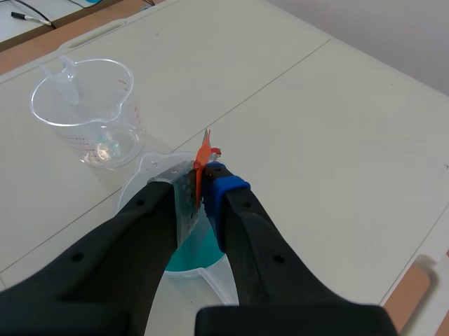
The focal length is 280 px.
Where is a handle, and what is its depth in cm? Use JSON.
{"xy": [91, 35], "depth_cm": 44.1}
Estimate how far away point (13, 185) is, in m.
0.30
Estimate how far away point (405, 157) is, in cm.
32.1
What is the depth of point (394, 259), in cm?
26.2
